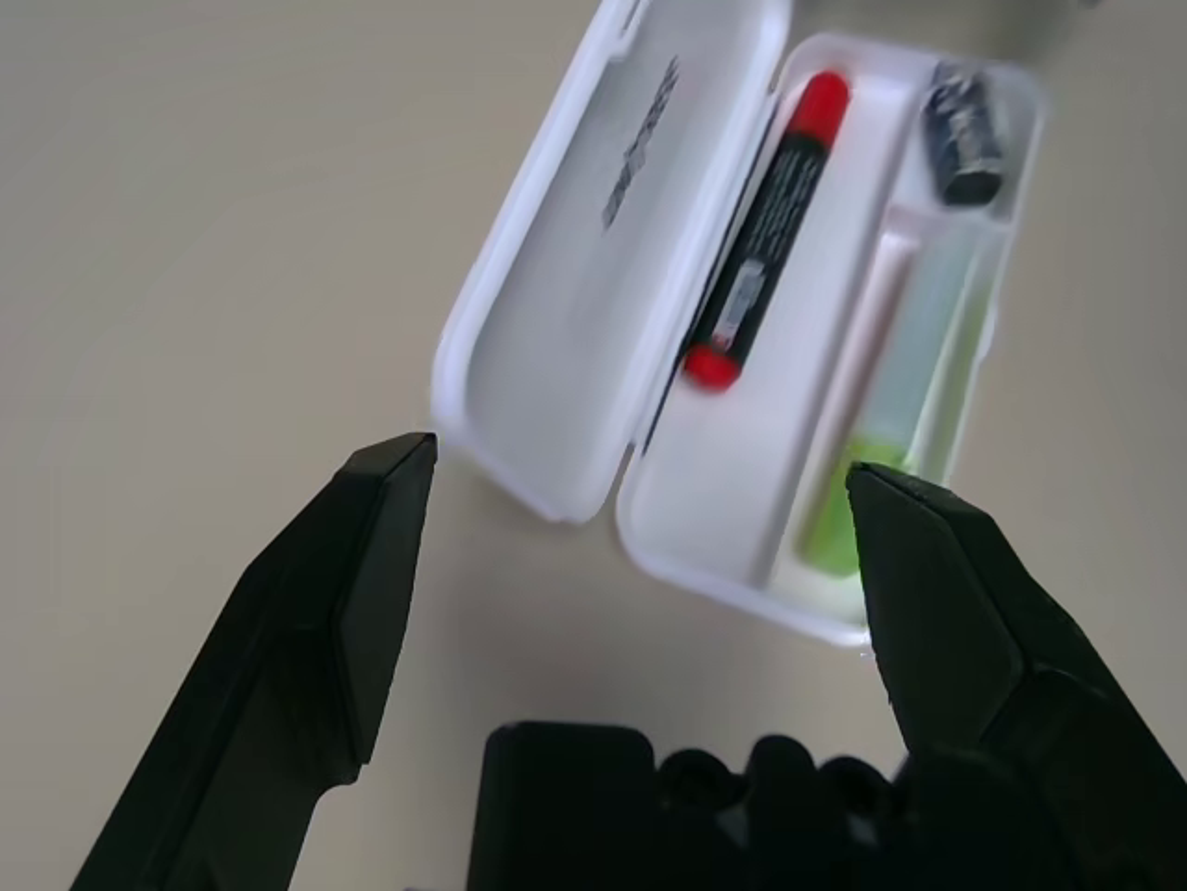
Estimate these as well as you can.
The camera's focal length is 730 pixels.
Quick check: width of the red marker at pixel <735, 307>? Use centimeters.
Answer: roughly 1.6 centimeters
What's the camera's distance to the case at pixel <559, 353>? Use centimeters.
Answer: roughly 17.8 centimeters
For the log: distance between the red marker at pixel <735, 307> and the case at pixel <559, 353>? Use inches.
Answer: roughly 2.8 inches
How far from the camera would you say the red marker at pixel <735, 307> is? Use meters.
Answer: roughly 0.222 meters
